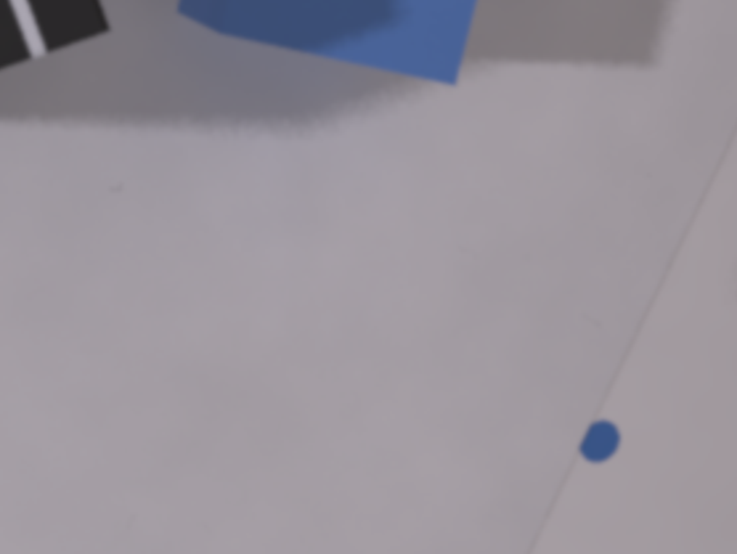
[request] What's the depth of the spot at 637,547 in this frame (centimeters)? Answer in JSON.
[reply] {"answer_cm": 31.7}
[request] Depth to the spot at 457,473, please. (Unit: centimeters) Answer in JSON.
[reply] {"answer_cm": 29.5}
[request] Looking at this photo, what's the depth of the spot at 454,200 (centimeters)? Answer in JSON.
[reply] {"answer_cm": 27.7}
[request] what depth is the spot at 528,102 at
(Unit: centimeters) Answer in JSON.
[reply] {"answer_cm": 27.6}
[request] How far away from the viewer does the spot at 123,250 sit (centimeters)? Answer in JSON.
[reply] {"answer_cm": 25.7}
